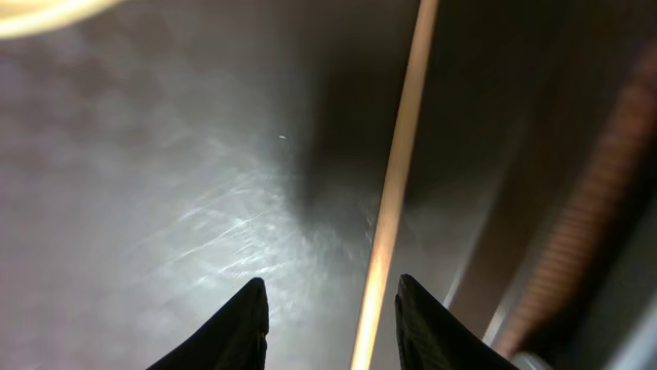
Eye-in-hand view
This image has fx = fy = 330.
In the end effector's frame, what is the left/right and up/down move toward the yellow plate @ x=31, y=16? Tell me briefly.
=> The gripper should go 3.6 inches left and 3.0 inches up.
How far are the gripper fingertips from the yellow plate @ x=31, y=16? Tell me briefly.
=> Roughly 4.9 inches.
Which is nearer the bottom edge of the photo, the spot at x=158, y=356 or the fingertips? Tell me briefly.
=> The spot at x=158, y=356 is closer to the bottom edge than the fingertips.
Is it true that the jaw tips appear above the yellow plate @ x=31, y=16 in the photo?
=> No.
